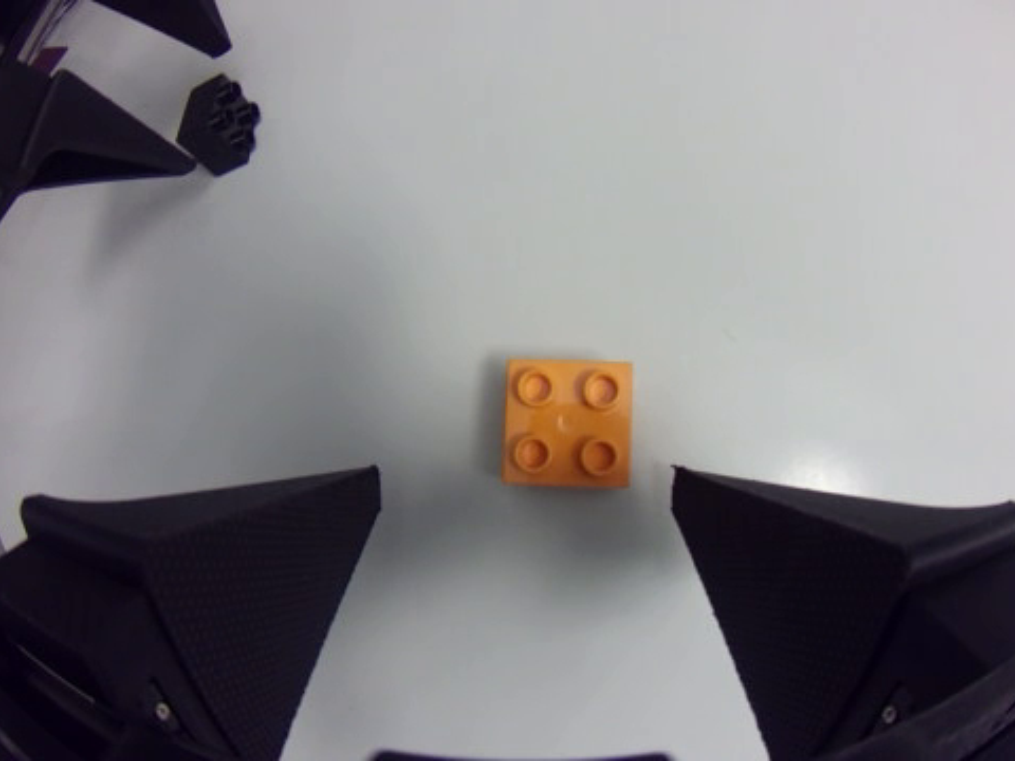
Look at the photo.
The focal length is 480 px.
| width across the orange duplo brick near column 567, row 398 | 3.0 centimeters |
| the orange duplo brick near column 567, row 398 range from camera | 11.9 centimeters |
